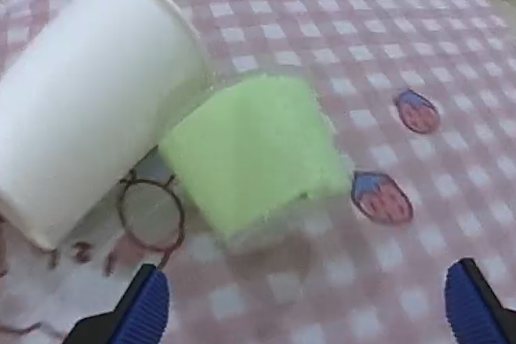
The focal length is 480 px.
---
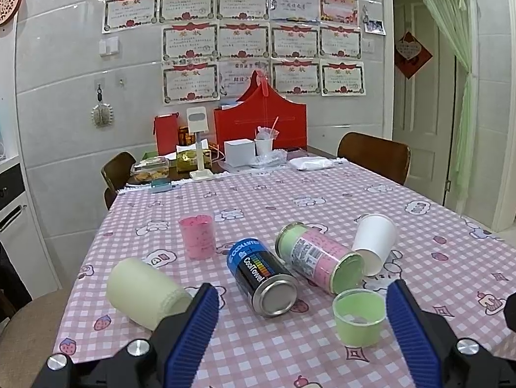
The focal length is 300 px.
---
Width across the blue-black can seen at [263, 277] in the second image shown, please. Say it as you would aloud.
seven centimetres
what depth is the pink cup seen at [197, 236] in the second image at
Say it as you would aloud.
forty-eight centimetres
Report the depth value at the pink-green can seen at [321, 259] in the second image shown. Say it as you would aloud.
forty centimetres
